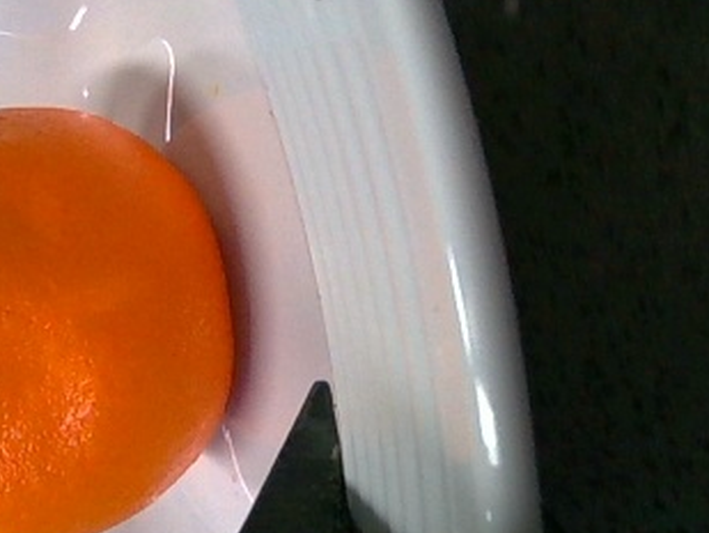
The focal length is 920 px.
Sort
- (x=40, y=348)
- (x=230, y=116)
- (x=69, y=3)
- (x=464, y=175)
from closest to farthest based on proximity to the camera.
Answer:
(x=464, y=175)
(x=40, y=348)
(x=230, y=116)
(x=69, y=3)

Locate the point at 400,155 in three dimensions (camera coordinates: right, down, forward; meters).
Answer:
(0.003, -0.008, 0.065)

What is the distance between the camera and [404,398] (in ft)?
0.231

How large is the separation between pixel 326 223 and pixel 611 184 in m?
0.079

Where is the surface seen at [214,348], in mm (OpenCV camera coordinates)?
(-23, 13, 149)

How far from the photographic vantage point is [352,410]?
3.09 inches

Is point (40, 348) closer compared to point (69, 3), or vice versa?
point (40, 348)

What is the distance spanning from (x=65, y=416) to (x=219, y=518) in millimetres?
51

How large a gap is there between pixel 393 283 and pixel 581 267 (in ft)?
0.286

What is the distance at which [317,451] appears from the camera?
0.291 ft

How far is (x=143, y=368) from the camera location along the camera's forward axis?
138 mm

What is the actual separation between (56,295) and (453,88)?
8.8 centimetres

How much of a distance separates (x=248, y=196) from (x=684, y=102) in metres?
0.068

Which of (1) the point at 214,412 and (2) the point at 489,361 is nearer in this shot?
(2) the point at 489,361

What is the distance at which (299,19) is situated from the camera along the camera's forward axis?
73mm

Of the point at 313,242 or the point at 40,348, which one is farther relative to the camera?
the point at 40,348

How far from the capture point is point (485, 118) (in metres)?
0.156

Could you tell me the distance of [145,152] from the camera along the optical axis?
15.5 centimetres

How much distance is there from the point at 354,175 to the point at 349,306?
1.1 cm

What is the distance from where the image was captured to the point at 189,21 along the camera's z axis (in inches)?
6.02

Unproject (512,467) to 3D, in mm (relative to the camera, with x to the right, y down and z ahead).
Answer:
(10, 13, 63)

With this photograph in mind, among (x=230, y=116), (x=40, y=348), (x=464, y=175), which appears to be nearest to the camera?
(x=464, y=175)

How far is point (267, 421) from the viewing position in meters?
0.157
